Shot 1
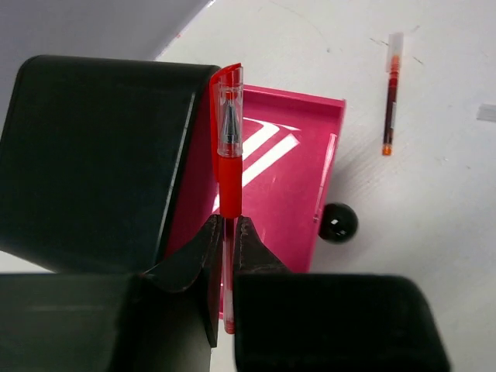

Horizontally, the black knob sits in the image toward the right.
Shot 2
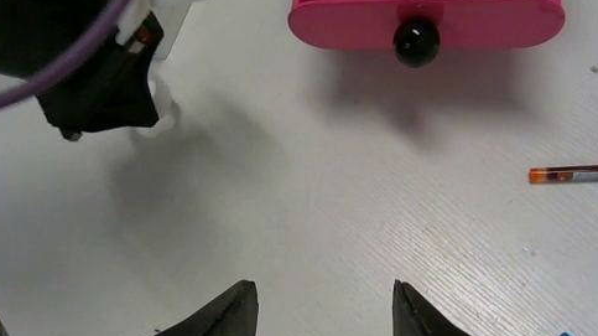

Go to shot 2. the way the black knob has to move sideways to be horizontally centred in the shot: left.
